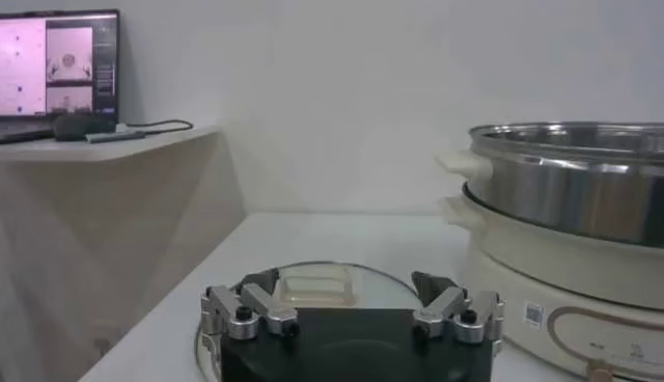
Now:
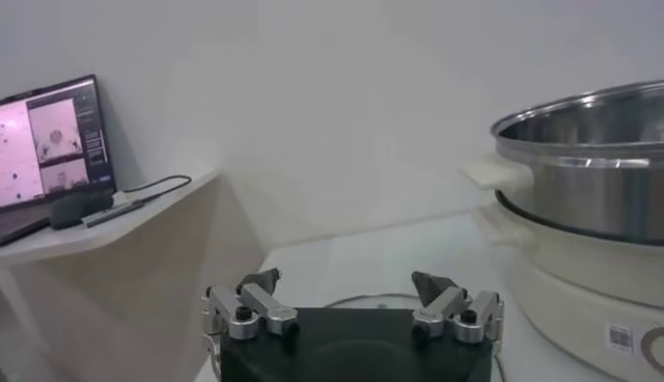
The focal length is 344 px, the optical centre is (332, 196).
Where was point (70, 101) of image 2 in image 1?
[89, 29]
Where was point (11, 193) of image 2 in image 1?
[13, 105]
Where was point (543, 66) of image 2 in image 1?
[534, 95]
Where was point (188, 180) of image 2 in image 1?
[189, 126]
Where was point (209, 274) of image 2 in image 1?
[188, 224]
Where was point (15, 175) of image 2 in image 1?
[19, 88]
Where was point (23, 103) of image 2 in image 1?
[42, 21]
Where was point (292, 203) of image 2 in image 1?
[281, 173]
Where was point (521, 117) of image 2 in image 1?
[497, 129]
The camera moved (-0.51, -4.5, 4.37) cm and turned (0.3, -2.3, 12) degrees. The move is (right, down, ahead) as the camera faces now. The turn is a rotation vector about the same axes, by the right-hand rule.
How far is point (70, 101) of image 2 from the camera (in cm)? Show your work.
In image 1: (89, 29)
Lens distortion: small
With the camera's turn undone = (89, 29) rotated by (-0.3, 2.3, -12) degrees = (82, 87)
Parallax in y = 87 - 101 = -14 px
Pixels from centre = 87 - 196 = -109 px
Depth = (focal length * move down - pixels from centre * move ahead) / parallax = (344 * (-4.5) - (-109) * 4.37) / (-14) = (-1548 - (-476.33)) / (-14) = -1071.67 / (-14) = 76.5 cm
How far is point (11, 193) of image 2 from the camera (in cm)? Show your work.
In image 1: (13, 105)
Lens distortion: small
With the camera's turn undone = (13, 105) rotated by (-0.3, 2.3, -12) degrees = (27, 174)
Parallax in y = 174 - 193 = -19 px
Pixels from centre = 174 - 196 = -22 px
Depth = (focal length * move down - pixels from centre * move ahead) / parallax = (344 * (-4.5) - (-22) * 4.37) / (-19) = (-1548 - (-96.14)) / (-19) = -1451.86 / (-19) = 76.4 cm
